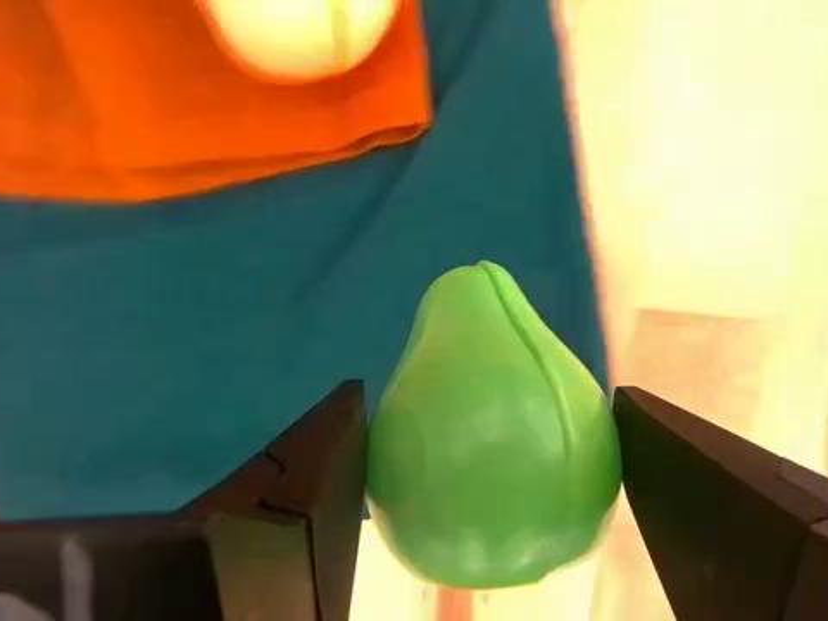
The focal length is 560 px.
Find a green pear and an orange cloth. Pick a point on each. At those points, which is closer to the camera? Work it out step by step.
Green pear: pixel (490, 428), depth ≈ 9.4 cm
Orange cloth: pixel (149, 102), depth ≈ 16.2 cm
Depths: 9.4 < 16.2
Answer: green pear
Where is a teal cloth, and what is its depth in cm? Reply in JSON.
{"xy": [200, 328], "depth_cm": 18.7}
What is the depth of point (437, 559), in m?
0.094
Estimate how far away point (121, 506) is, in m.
0.198
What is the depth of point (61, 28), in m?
0.156
